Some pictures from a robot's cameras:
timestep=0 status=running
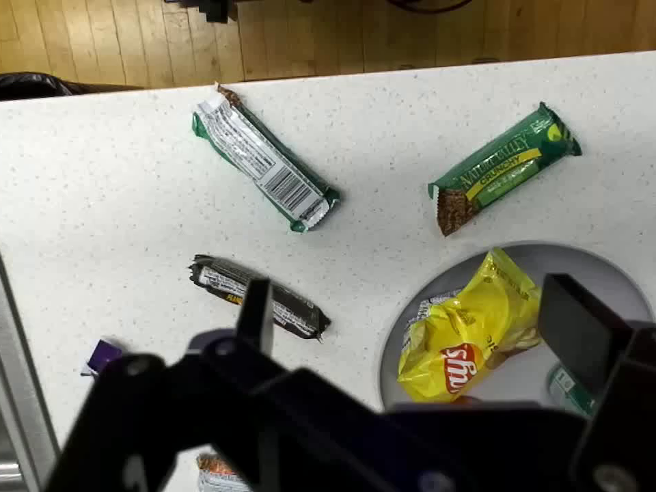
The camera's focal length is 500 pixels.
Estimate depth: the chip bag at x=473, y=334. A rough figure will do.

43 cm

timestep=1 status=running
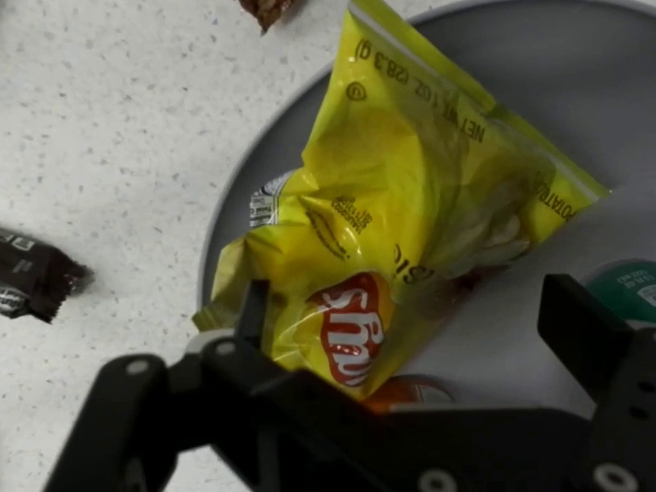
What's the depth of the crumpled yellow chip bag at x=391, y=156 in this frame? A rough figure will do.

16 cm

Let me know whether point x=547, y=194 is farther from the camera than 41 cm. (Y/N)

N

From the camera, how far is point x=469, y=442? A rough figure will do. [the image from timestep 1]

9 cm

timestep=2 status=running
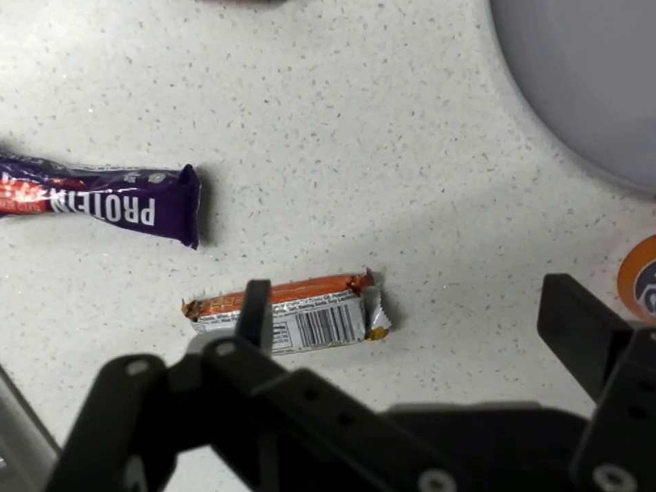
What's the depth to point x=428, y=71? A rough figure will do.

27 cm

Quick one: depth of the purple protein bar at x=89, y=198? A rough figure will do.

27 cm

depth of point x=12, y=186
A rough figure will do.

27 cm

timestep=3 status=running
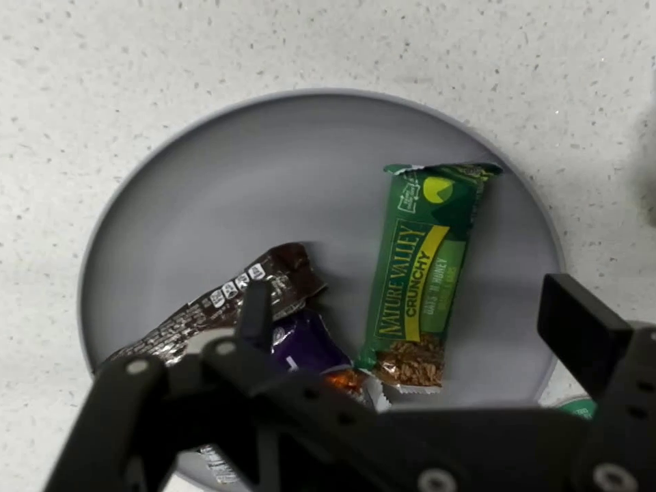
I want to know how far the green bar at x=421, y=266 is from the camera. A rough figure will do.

25 cm

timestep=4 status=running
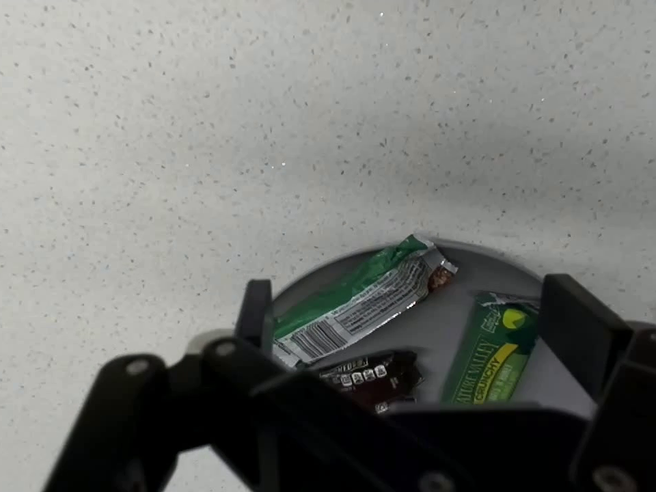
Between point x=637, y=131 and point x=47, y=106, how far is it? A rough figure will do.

35 cm

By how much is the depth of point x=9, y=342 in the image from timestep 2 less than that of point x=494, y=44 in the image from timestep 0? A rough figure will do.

99 cm

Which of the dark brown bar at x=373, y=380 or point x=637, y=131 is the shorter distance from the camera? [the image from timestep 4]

Point x=637, y=131

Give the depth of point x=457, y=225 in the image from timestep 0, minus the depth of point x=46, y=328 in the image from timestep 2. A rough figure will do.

11 cm

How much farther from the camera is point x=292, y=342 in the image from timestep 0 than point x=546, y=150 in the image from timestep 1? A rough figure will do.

30 cm

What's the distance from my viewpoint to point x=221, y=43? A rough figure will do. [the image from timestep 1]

19 cm

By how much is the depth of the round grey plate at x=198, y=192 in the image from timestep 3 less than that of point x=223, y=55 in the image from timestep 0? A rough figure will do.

106 cm

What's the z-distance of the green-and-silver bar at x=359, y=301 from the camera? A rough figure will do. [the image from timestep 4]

32 cm

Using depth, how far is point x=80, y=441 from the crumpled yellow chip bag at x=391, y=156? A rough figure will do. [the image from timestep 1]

11 cm

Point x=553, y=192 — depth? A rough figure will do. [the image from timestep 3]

26 cm

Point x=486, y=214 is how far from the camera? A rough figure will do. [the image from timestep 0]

44 cm

